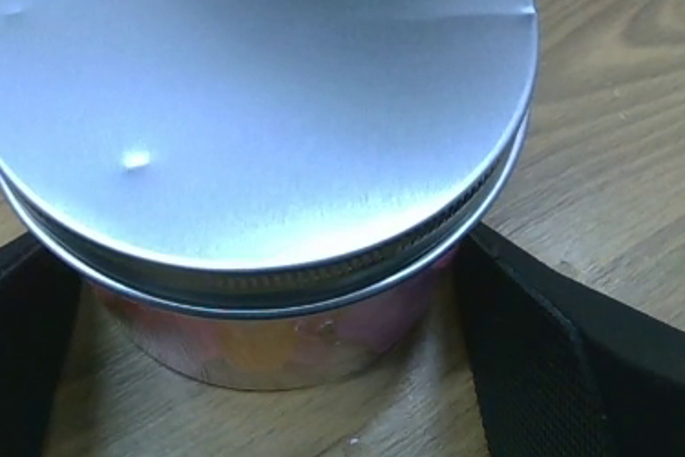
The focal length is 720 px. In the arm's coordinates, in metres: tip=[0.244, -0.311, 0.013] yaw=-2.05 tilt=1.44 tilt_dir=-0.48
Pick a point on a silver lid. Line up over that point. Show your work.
Silver lid: at (247, 72)
Where the gripper would land: (264, 236)
Offset right in the picture ~ 0.000 m
Offset up in the picture ~ -0.006 m (measured parallel to the ground, though from here the point appears above the landing spot)
Picture right, in the arm's axes = (cos(yaw), sin(yaw)) = (cos(-2.05), sin(-2.05)) = (-0.461, -0.887)
Picture up, in the arm's axes = (-sin(yaw), cos(yaw)) = (0.887, -0.461)
Move = offset right * picture right + offset up * picture up = 0.000 * (-0.461, -0.887) + (-0.006) * (0.887, -0.461) = (-0.005, 0.003) m
Goal = tip + move = (0.244, -0.311) + (-0.005, 0.003) = (0.239, -0.308) m
Distance to move = sqrt((-0.005)**2 + 0.003**2) = 0.006 m
Lined up before moving (within 0.02 m)? 0.006 < 0.02, so yes
